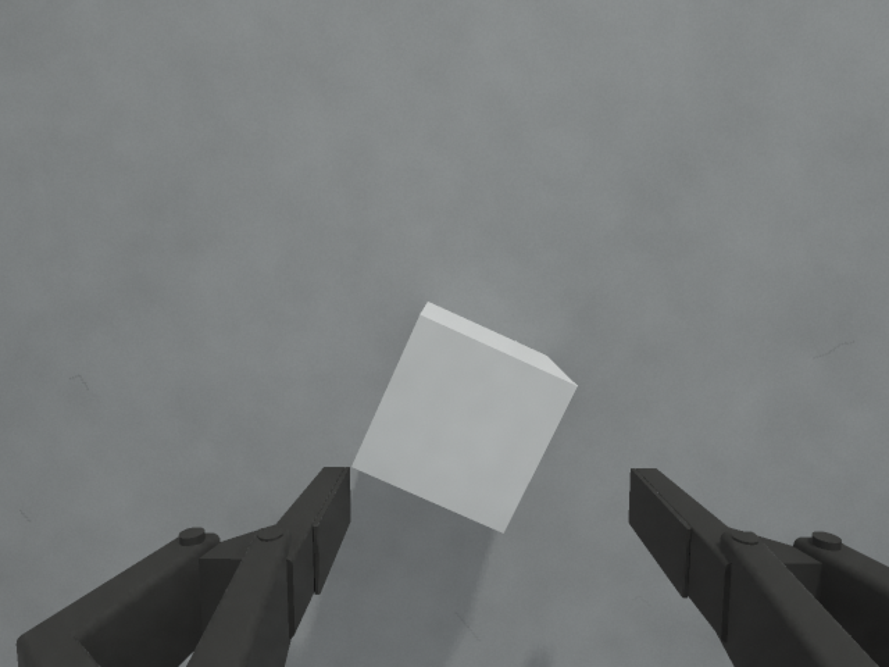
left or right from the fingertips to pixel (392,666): Left.
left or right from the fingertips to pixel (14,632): Left.
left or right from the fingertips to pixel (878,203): Right.
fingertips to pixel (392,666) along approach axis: 4.0cm.
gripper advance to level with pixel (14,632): 3.9cm.
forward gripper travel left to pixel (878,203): 3.5cm.
